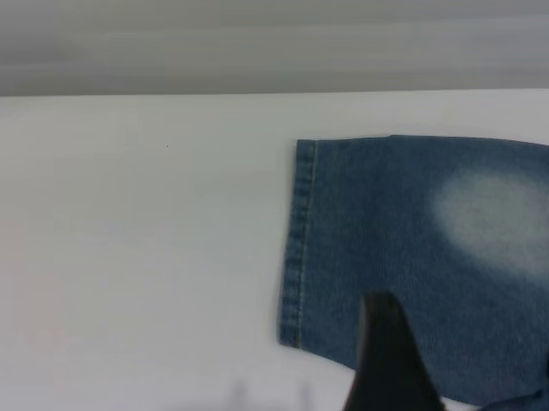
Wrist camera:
(1) How far apart, point to point, are the surface at (5,274) and the surface at (402,88)? Give it in centimeters.
Solution: roughly 43.4 cm
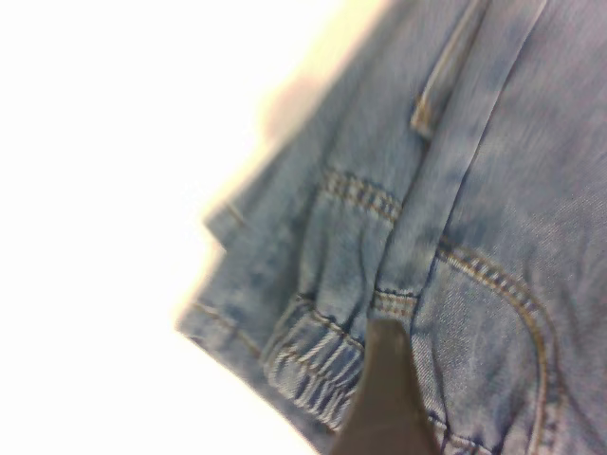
(2) How far apart, point to point, are the surface at (122,401) and the surface at (395,389)? Give it in centimeters.
Solution: roughly 26.2 cm
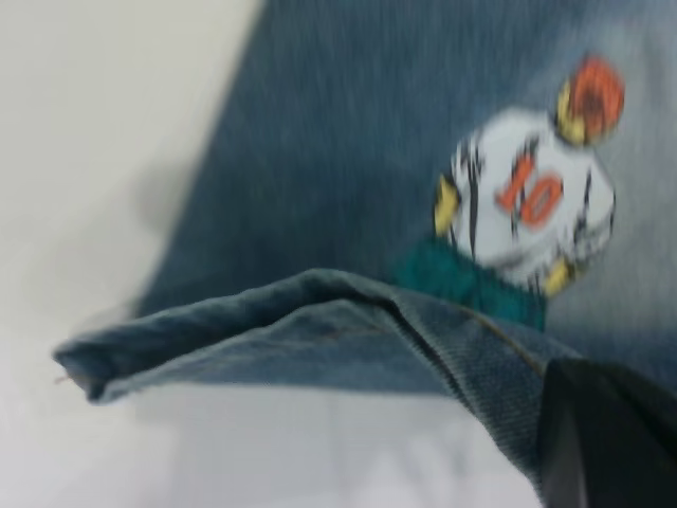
(3) How far apart, point to point, are the surface at (638,427) and the surface at (574,437)? Give it in centimeters.
Solution: roughly 1.1 cm
